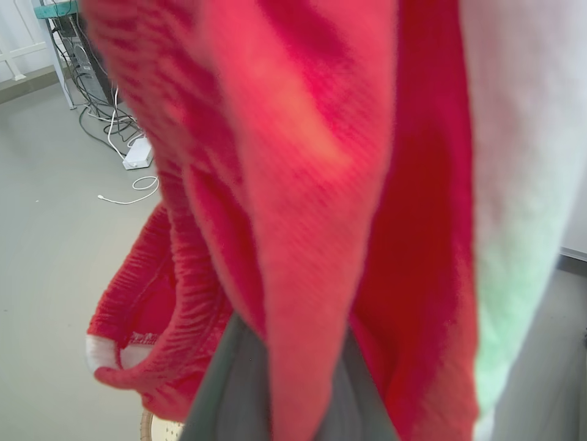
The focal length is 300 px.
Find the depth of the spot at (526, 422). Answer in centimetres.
45.6 centimetres.

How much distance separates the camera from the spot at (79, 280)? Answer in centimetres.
74.1 centimetres.

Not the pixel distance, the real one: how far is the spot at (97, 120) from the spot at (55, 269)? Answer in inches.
38.4 inches.

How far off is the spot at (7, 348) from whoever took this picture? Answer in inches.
24.3 inches.

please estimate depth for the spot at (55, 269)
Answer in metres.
0.771 metres.

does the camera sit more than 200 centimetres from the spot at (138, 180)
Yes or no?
No.

